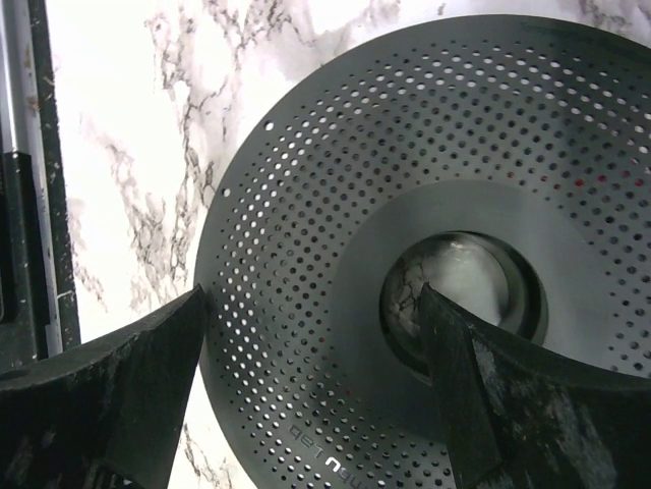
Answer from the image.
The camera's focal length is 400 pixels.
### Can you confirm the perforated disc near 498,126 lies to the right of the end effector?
Yes.

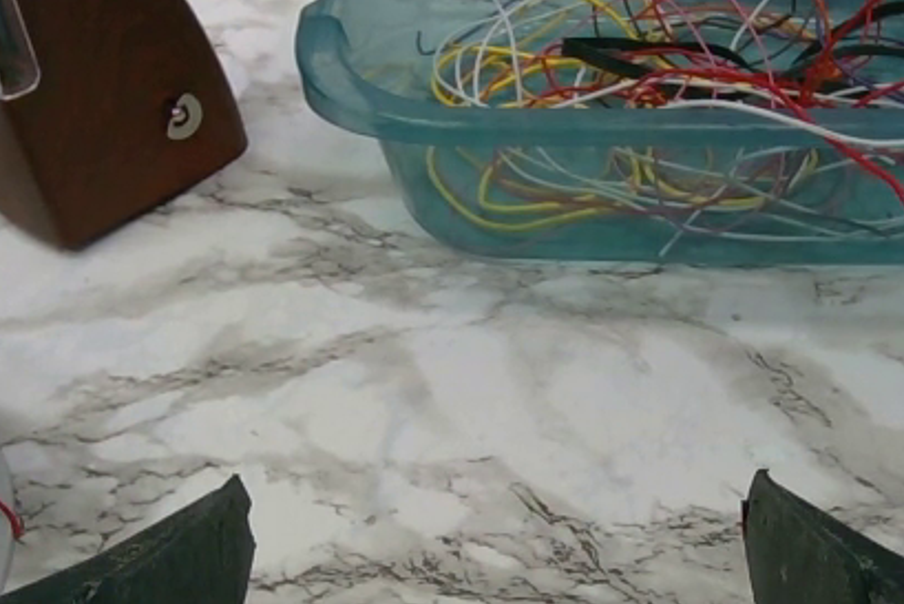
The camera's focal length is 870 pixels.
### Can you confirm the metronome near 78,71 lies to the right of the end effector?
No.

